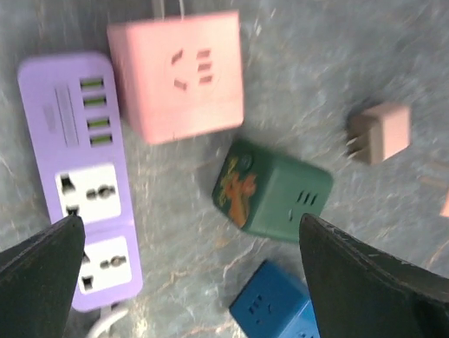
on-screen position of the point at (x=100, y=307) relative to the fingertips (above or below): Below
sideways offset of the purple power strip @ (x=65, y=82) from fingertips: Left 6.5 cm
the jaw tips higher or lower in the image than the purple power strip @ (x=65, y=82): Lower
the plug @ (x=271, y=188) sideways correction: Right 5.1 cm
